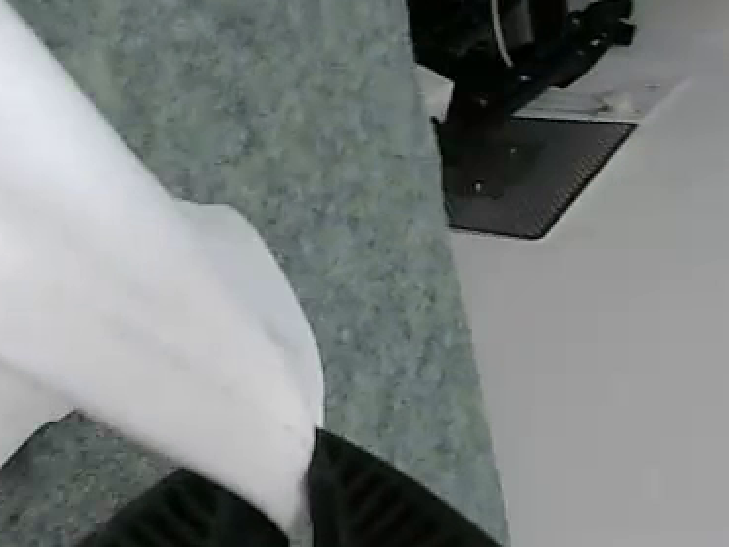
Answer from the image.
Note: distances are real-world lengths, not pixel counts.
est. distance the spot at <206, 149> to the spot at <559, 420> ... 15 inches.
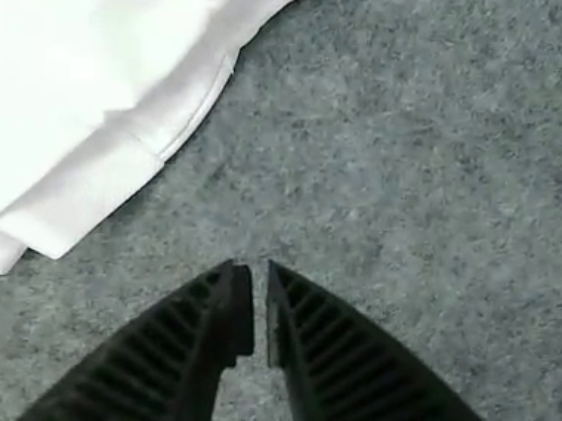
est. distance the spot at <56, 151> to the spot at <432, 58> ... 5 inches.
